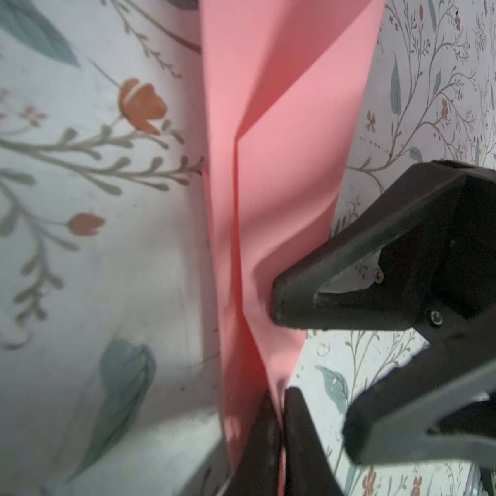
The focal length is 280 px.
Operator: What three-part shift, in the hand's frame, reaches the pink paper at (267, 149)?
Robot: left 0.004 metres; up 0.075 metres; forward 0.023 metres
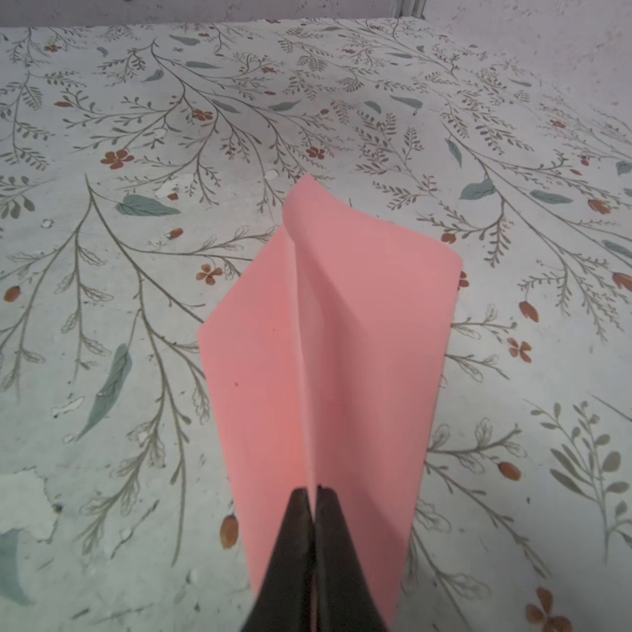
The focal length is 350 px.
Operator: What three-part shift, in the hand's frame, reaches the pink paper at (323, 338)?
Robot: right 0.005 metres; up 0.007 metres; forward 0.069 metres
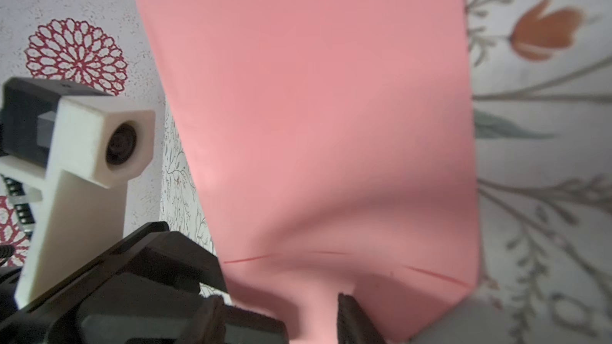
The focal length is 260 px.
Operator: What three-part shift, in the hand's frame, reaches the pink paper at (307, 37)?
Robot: right 0.009 metres; up 0.084 metres; forward 0.026 metres
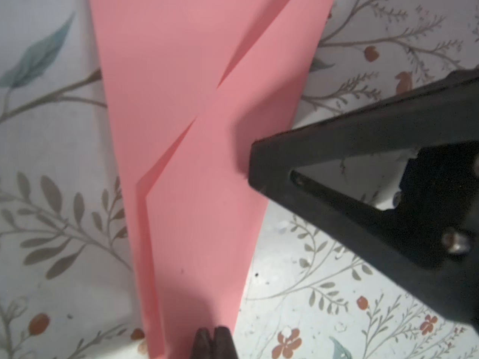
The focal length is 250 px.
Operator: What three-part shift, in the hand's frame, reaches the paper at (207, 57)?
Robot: left 0.001 metres; up 0.089 metres; forward 0.039 metres
